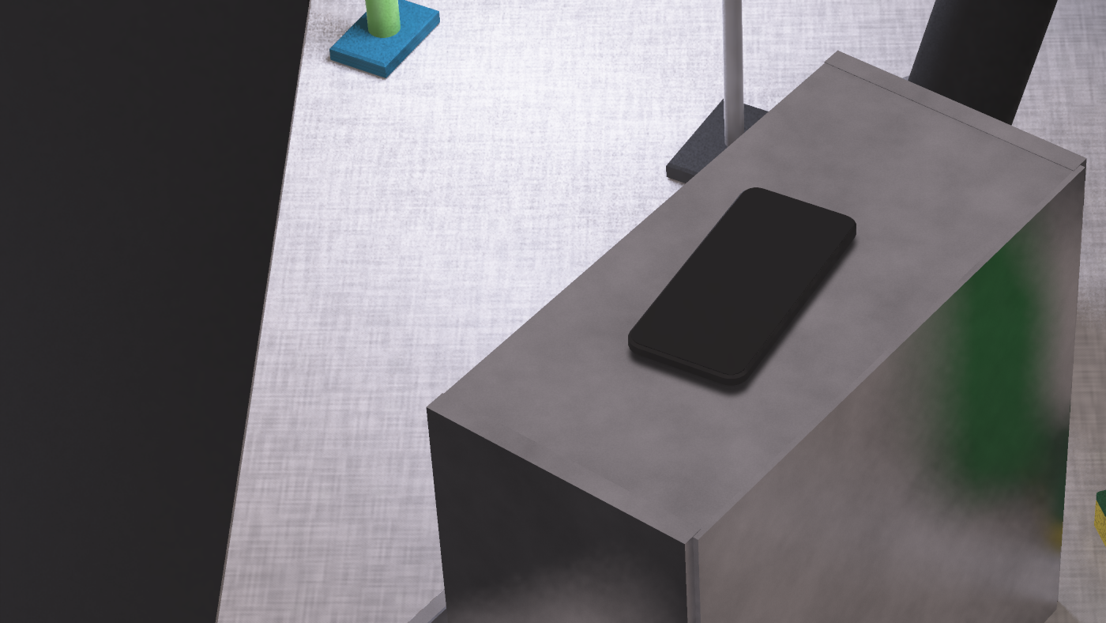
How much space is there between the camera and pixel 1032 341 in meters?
2.166

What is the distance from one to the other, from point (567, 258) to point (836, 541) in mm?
654

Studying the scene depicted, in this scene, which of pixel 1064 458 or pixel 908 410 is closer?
pixel 908 410

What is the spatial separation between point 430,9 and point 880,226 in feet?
2.819

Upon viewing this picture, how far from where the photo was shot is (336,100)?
9.255ft

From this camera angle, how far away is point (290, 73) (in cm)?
390.6

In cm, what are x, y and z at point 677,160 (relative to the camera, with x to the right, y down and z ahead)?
(9.5, -11.4, 272.2)

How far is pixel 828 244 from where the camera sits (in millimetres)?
2072

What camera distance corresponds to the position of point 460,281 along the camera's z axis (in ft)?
8.705

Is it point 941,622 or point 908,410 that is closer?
point 908,410

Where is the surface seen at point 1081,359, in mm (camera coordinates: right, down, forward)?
(378, 34, 2558)

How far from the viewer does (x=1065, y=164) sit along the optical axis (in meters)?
2.127

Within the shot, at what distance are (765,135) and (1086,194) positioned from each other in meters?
0.597

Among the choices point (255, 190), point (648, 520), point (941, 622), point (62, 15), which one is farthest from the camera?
point (62, 15)

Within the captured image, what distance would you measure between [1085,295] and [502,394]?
736 mm

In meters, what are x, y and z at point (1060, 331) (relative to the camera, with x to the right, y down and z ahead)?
(0.311, 0.012, 2.195)

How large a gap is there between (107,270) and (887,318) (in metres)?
1.765

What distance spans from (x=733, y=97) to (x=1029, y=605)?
0.533 meters

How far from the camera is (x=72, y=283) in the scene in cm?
366.4

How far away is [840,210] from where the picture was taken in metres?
2.106

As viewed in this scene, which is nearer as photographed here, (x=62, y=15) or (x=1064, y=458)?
(x=1064, y=458)

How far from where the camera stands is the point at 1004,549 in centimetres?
226.3

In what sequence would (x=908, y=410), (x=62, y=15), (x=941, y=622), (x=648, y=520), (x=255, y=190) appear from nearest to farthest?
(x=648, y=520)
(x=908, y=410)
(x=941, y=622)
(x=255, y=190)
(x=62, y=15)
